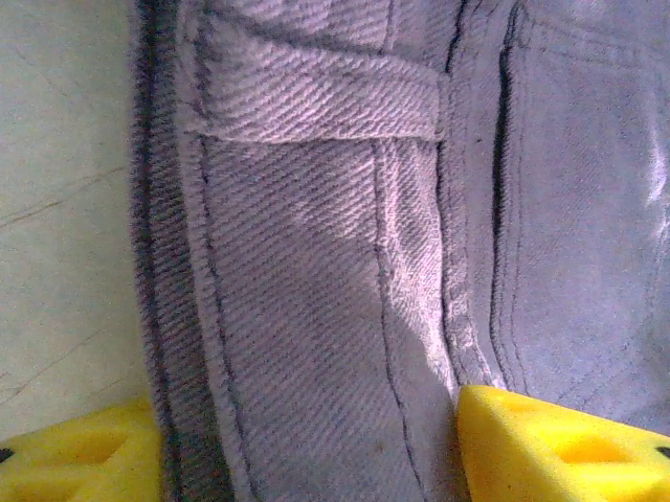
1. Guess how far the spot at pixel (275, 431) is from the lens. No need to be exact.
~6 centimeters
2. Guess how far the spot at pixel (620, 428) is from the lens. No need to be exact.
~7 centimeters
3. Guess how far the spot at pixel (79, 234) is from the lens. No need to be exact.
~8 centimeters
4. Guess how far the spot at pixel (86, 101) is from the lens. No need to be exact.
~8 centimeters
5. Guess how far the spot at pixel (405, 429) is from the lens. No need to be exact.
~8 centimeters
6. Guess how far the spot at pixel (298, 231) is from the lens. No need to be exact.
~7 centimeters
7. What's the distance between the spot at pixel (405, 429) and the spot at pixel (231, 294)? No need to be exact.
~4 centimeters
